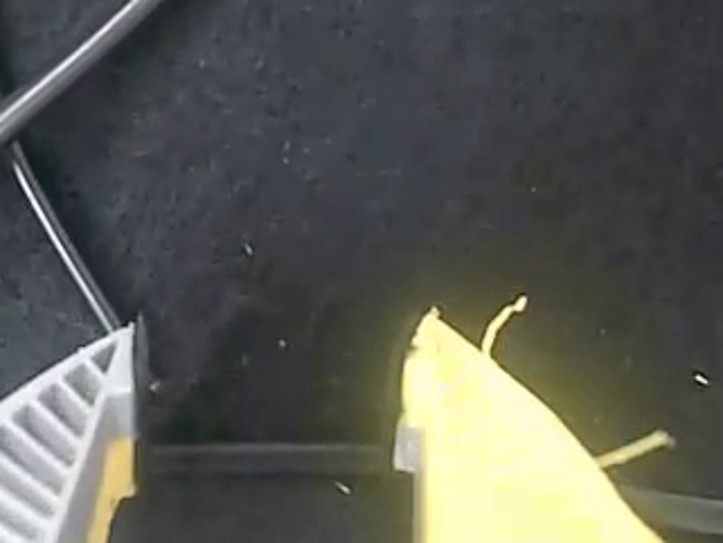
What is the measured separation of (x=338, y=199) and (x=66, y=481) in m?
0.060

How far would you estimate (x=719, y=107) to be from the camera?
0.150 metres

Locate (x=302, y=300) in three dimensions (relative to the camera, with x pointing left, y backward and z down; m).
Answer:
(0.008, -0.143, 0.004)

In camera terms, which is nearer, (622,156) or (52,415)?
(52,415)

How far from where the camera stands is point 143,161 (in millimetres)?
138

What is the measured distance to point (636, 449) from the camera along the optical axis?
15.3 centimetres

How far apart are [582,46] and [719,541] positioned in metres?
0.074

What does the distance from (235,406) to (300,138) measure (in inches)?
1.52

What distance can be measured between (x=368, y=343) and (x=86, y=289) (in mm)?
40

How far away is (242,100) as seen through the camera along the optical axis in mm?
139

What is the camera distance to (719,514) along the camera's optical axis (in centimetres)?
15.3

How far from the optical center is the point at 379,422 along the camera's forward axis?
0.147 metres

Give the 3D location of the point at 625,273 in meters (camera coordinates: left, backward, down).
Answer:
(-0.037, -0.150, 0.000)

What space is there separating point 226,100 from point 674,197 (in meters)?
0.065

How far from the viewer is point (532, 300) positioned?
149mm

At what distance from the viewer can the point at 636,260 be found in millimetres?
151

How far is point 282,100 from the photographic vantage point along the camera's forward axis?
0.459 feet

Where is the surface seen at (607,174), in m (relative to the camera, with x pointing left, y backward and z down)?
(-0.034, -0.148, -0.014)

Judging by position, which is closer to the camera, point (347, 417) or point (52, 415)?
point (52, 415)

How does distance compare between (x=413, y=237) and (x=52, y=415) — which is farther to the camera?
(x=413, y=237)
